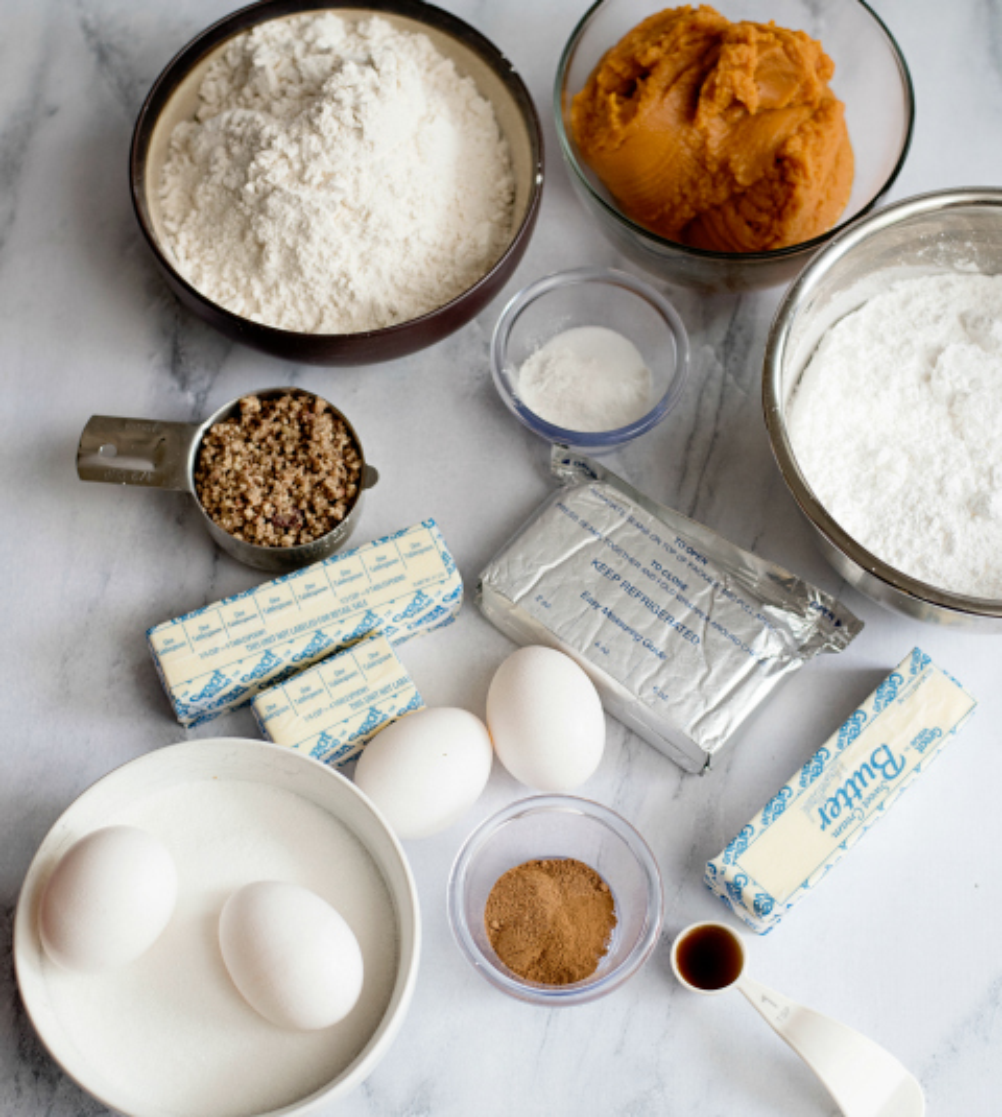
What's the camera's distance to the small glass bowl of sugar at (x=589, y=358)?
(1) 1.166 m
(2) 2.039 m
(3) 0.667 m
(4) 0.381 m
(3)
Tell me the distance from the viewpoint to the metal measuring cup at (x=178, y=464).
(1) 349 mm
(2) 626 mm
(2)
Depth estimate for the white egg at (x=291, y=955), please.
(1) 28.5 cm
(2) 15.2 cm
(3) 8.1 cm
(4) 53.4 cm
(4)
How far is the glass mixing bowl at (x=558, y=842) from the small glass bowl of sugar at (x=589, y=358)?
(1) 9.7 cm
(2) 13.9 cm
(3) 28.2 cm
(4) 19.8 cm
(4)
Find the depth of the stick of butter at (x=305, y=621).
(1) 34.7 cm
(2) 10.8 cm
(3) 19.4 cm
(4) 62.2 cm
(4)
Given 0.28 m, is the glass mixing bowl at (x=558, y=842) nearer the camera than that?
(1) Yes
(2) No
(2)
